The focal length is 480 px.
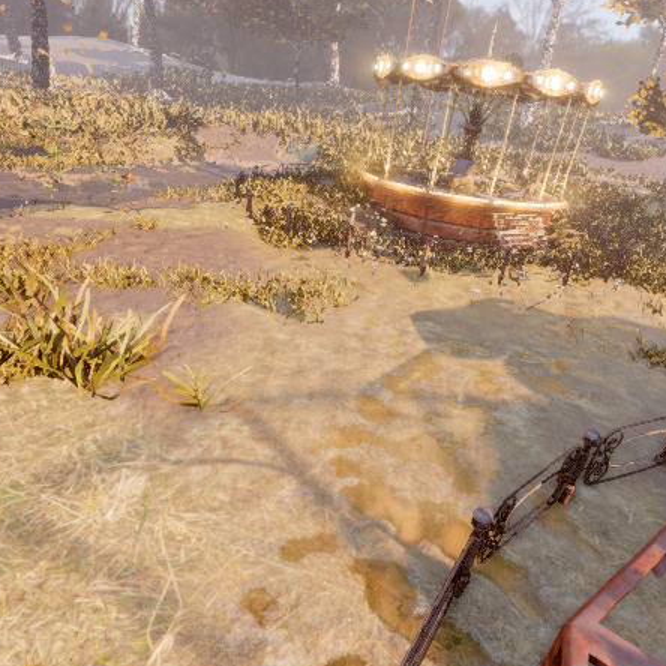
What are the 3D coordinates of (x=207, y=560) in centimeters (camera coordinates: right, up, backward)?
(-108, -197, -409)

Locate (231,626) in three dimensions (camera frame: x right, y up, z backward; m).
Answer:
(-0.78, -2.27, -3.63)

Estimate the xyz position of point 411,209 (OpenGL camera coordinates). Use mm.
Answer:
(2746, 4264, -16832)

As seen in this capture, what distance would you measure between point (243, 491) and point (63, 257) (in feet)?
24.0

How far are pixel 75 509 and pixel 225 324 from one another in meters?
4.32

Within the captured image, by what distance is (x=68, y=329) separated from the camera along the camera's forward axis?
594 centimetres

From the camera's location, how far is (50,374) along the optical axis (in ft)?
20.3

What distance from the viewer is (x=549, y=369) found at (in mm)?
8328

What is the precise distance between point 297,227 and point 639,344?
28.1 ft

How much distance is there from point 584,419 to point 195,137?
98.2 feet

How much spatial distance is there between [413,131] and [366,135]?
1274cm

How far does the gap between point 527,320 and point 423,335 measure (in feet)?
9.37

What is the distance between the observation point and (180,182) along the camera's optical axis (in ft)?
73.5

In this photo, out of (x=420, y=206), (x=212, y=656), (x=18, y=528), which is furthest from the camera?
(x=420, y=206)

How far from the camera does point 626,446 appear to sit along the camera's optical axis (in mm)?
6490

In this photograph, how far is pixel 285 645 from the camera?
357 cm

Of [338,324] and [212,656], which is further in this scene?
[338,324]

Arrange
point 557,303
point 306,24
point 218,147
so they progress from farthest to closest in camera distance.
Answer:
point 306,24
point 218,147
point 557,303

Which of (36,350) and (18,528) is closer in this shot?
(18,528)

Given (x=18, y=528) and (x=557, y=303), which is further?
(x=557, y=303)

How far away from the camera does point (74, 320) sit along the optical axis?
6.34 m

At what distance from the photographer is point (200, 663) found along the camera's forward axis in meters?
3.33

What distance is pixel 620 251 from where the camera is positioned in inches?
541
